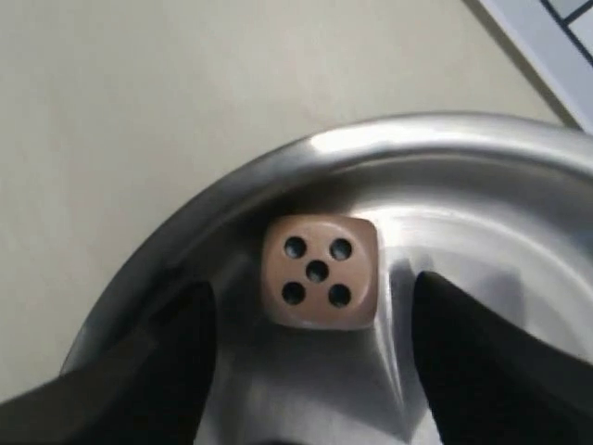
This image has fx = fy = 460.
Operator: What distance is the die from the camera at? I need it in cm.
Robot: 11.6
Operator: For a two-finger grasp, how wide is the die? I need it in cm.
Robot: 3.0
